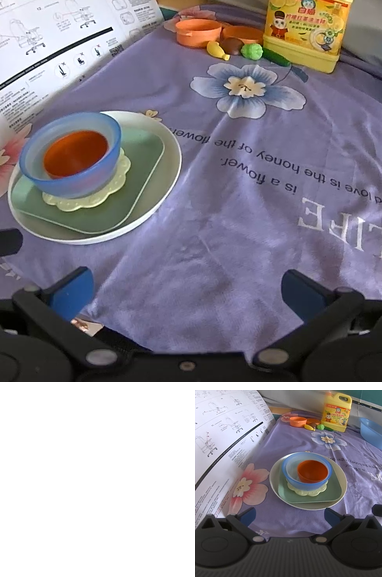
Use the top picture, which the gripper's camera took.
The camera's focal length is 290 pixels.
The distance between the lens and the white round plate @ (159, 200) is 25 cm.
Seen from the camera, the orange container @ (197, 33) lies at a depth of 49 cm.
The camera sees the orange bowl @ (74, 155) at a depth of 27 cm.
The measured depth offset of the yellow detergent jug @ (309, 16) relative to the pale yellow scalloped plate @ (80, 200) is 15 cm.
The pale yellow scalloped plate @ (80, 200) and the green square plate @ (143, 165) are 7 cm apart.
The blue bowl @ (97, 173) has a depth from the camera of 24 cm.
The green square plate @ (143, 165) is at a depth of 29 cm.
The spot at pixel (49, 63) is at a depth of 44 cm.
